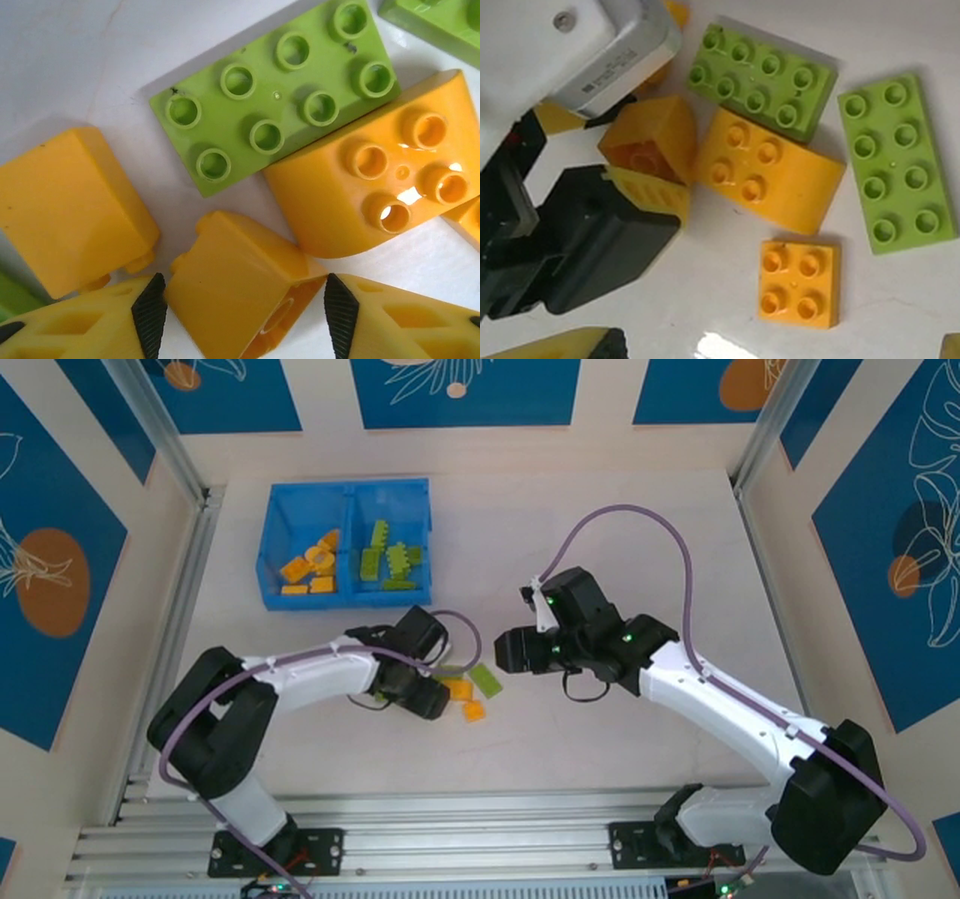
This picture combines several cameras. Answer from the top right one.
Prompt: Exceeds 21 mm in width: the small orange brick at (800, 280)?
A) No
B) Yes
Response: B

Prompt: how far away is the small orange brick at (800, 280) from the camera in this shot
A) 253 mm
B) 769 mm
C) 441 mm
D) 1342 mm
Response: A

